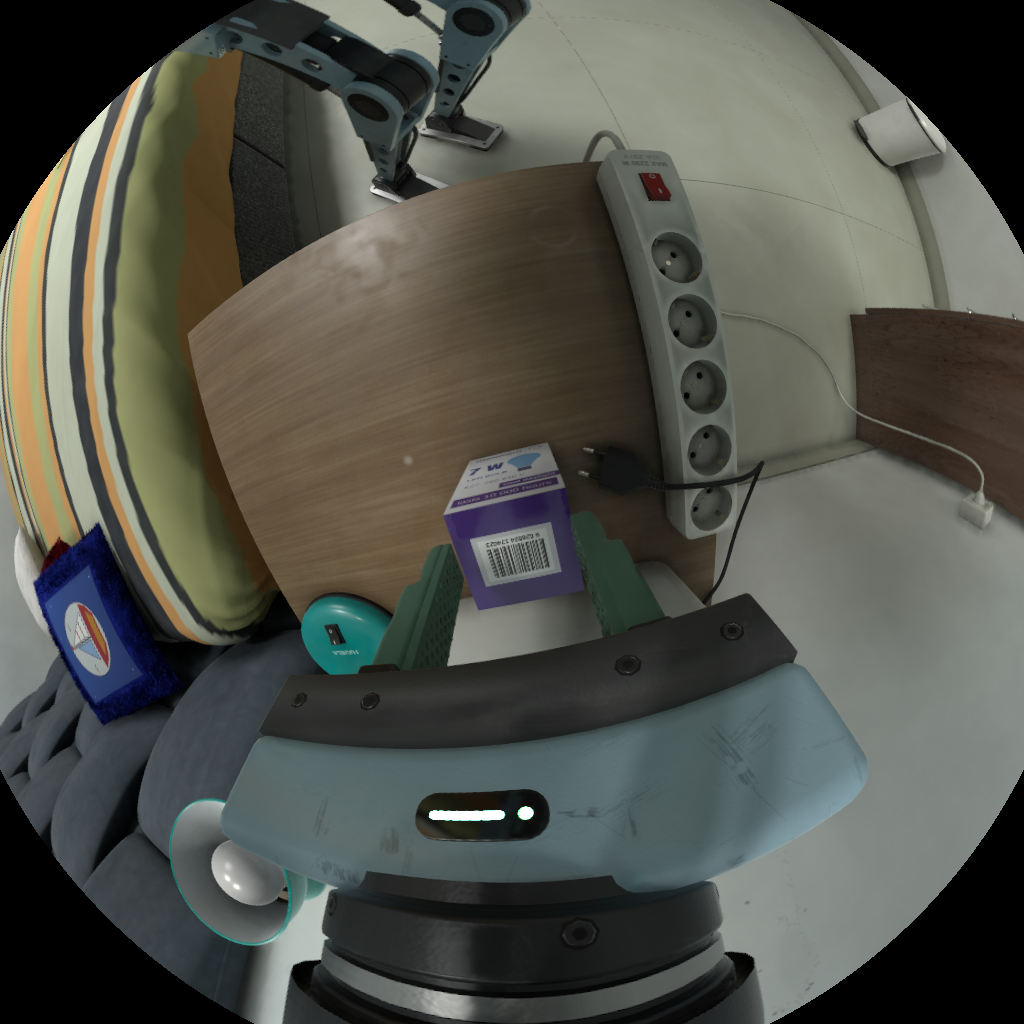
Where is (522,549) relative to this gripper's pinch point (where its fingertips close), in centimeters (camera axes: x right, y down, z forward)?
(0.4, 0.3, 2.3)

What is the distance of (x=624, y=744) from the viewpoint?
40 millimetres

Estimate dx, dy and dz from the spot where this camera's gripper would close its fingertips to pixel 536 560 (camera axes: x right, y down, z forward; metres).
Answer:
(0.011, 0.009, 0.025)

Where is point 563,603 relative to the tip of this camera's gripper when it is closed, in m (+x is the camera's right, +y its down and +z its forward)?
(0.040, 0.057, 0.116)

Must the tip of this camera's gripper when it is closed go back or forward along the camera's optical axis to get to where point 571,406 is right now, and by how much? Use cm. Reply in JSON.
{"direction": "forward", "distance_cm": 9.5}

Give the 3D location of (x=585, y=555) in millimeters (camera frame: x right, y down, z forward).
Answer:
(25, 15, 114)

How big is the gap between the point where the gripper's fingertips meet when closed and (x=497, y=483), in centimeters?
5.3

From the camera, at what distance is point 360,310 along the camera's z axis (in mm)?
217

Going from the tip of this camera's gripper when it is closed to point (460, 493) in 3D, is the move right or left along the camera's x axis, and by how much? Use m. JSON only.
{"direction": "left", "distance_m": 0.030}

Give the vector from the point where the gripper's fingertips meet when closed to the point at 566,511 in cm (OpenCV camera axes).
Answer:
(2.5, -1.6, 1.4)

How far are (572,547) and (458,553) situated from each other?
59 mm

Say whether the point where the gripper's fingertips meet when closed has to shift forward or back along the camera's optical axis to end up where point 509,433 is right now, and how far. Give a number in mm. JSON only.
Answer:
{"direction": "forward", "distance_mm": 104}

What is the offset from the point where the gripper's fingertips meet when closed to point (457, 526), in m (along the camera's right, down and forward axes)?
(-0.028, -0.009, 0.018)

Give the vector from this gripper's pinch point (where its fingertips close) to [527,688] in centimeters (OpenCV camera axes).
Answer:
(0.2, 1.5, -9.7)

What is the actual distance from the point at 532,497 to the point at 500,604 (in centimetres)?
6.6

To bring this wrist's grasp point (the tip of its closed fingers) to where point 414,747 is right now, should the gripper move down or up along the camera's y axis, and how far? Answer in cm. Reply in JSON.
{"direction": "down", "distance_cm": 2.4}

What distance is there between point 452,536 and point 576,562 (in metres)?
0.07

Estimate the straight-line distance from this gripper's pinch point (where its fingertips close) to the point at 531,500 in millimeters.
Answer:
26

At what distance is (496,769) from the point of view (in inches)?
1.60

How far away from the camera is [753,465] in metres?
0.78
